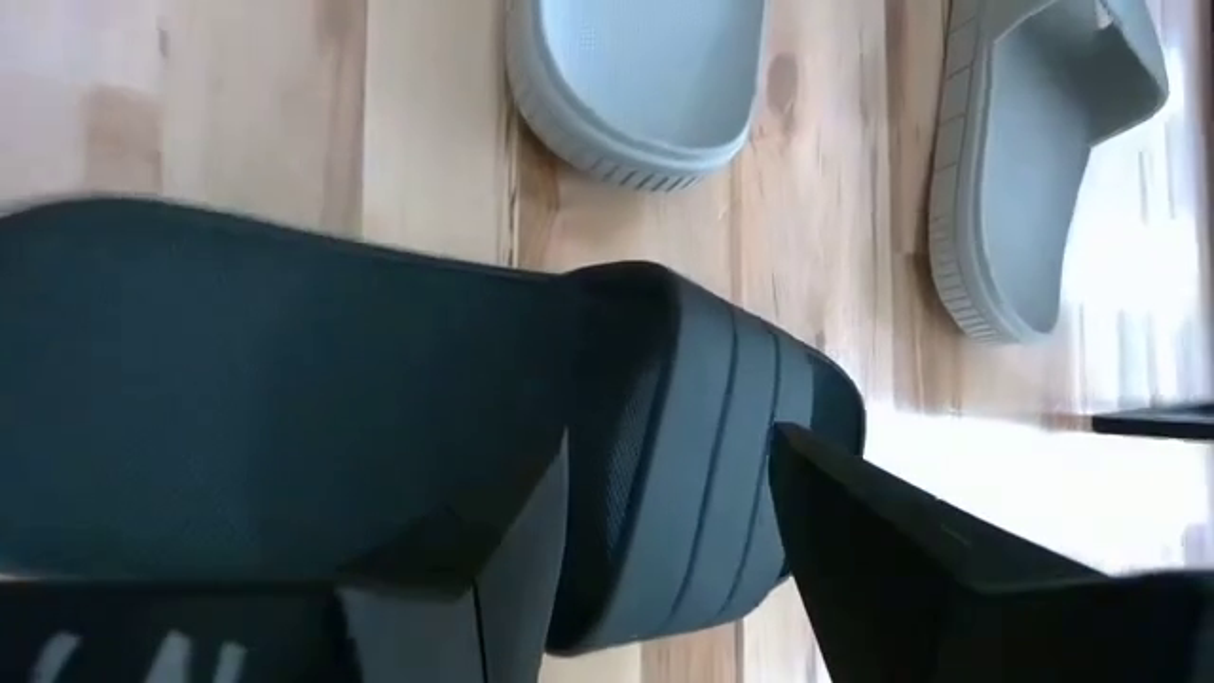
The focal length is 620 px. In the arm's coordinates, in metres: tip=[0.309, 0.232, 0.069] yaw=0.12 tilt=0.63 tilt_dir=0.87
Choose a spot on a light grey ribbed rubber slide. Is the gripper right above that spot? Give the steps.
Light grey ribbed rubber slide: pixel (634, 69)
Spot straight below the gripper: (517, 417)
Offset right in the image ≈ 0.030 m
Offset up in the image ≈ 0.108 m
Image right, in the arm's axes = (cos(yaw), sin(yaw)) = (cos(0.12), sin(0.12)) = (0.993, 0.120)
Image up, in the arm's axes = (-sin(yaw), cos(yaw)) = (-0.120, 0.993)
Move = offset right × image right + offset up × image up = 0.030 × (0.993, 0.120) + 0.108 × (-0.120, 0.993) = (0.017, 0.111) m
Goal = tip + move = (0.309, 0.232) + (0.017, 0.111) = (0.326, 0.343) m
Length of the move = √(0.017² + 0.111²) = 0.112 m
Lined up (within 0.02 m)? 0.112 ≥ 0.02, so no
